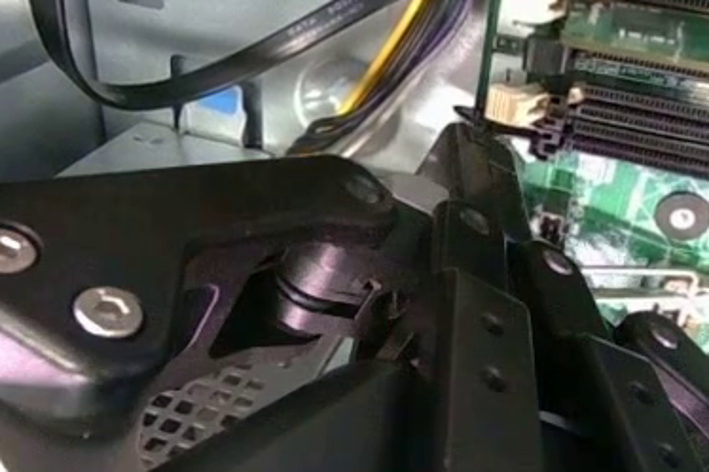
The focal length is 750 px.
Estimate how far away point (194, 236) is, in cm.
8.6
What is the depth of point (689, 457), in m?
0.084
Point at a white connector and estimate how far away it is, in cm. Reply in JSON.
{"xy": [533, 6], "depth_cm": 13.4}
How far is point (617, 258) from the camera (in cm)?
17.6
